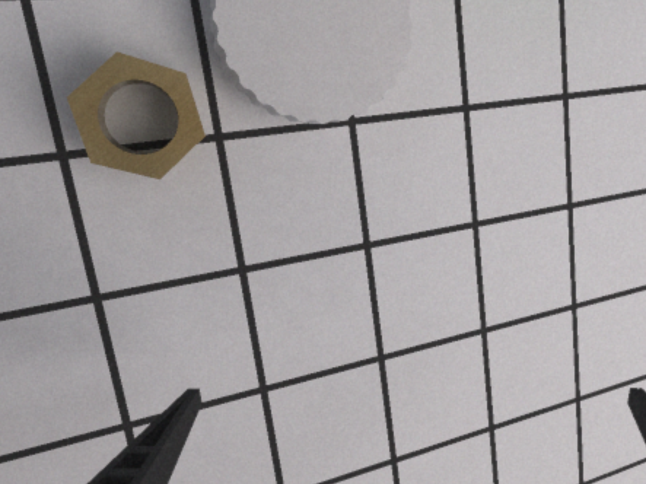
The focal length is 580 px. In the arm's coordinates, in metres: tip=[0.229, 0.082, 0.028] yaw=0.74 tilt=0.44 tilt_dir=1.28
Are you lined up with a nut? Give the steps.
Nut: pixel (95, 105)
Going straight down, the gripper lands at: (362, 337)
Gap right in the image ≈ -0.064 m
Gap up in the image ≈ 0.069 m
Image right, in the arm's axes = (cos(yaw), sin(yaw)) = (cos(0.74), sin(0.74)) = (0.738, 0.674)
Image up, in the arm's axes = (-sin(yaw), cos(yaw)) = (-0.674, 0.738)
Move = gap right × image right + gap up × image up = -0.064 × (0.738, 0.674) + 0.069 × (-0.674, 0.738) = (-0.094, 0.008) m
Target = tip + move = (0.229, 0.082) + (-0.094, 0.008) = (0.135, 0.090) m
Distance to move = √((-0.094)² + 0.008²) = 0.094 m
Lined up (within 0.02 m)? 0.094 ≥ 0.02, so no
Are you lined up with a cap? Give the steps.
Cap: pixel (311, 18)
Going straight down, the gripper lands at: (362, 337)
Gap right in the image ≈ -0.015 m
Gap up in the image ≈ 0.090 m
Image right, in the arm's axes = (cos(yaw), sin(yaw)) = (cos(0.74), sin(0.74)) = (0.738, 0.674)
Image up, in the arm's axes = (-sin(yaw), cos(yaw)) = (-0.674, 0.738)
Move = gap right × image right + gap up × image up = -0.015 × (0.738, 0.674) + 0.090 × (-0.674, 0.738) = (-0.072, 0.056) m
Target = tip + move = (0.229, 0.082) + (-0.072, 0.056) = (0.157, 0.138) m
Distance to move = √((-0.072)² + 0.056²) = 0.091 m
Lined up (within 0.02 m)? 0.091 ≥ 0.02, so no
